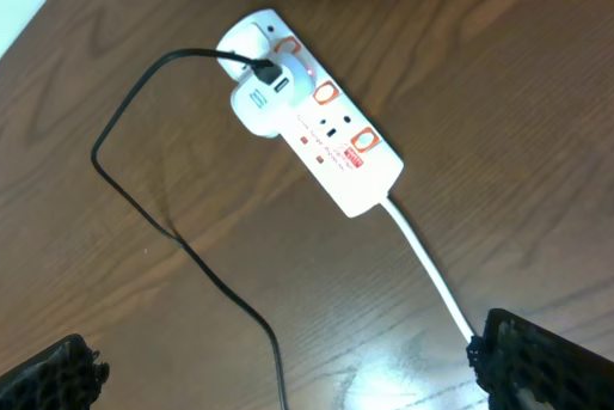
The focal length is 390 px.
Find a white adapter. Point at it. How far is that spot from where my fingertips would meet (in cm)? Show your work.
Where the fingertips would meet: pixel (271, 355), depth ≈ 9.5 cm
White adapter: pixel (295, 106), depth ≈ 31.8 cm
Forward = object depth − fingertip depth = 31.8 − 9.5 = 22.3 cm
Right of the fingertips ≈ 1.9 cm
Down from the fingertips ≈ -12.2 cm
Distance = √(forward² + right² + down²) = √(22.3² + 1.9² + (-12.2)²) = 25.5 cm
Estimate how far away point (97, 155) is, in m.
0.435
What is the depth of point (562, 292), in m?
0.310
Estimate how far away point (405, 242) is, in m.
0.344
